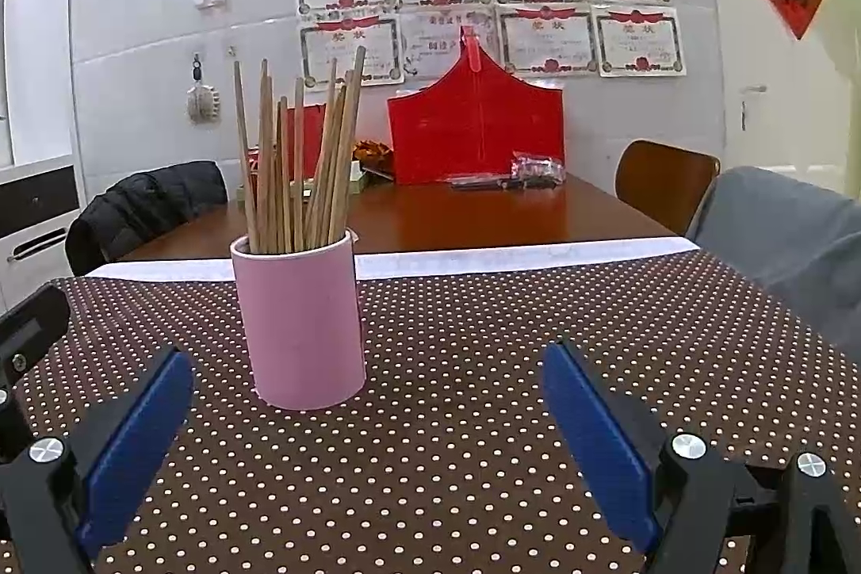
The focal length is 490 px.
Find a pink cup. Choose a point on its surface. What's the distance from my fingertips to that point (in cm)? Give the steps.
Where the fingertips would meet: pixel (372, 350), depth ~ 12.9 cm
Pink cup: pixel (301, 315), depth ~ 28.7 cm
Forward = object depth - fingertip depth = 28.7 - 12.9 = 15.8 cm
Right of the fingertips ~ -4.1 cm
Down from the fingertips ~ 2.3 cm
Distance = sqrt(forward**2 + right**2 + down**2) = sqrt(15.8**2 + (-4.1)**2 + 2.3**2) = 16.5 cm
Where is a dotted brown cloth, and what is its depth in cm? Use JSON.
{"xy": [403, 569], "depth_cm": 17.0}
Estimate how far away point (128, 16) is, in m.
1.322
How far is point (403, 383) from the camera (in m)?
0.322
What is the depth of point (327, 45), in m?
1.273
